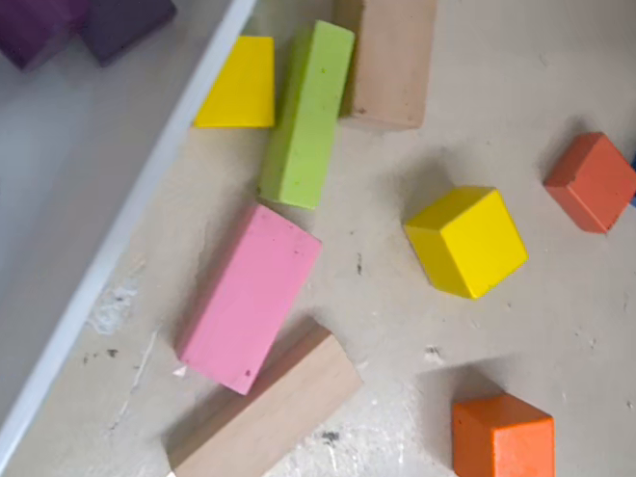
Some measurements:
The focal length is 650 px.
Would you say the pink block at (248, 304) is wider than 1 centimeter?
Yes
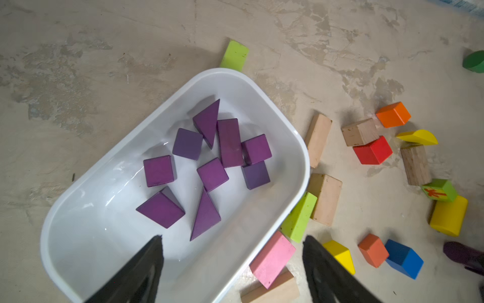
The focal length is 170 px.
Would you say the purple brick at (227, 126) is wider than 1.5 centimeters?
Yes
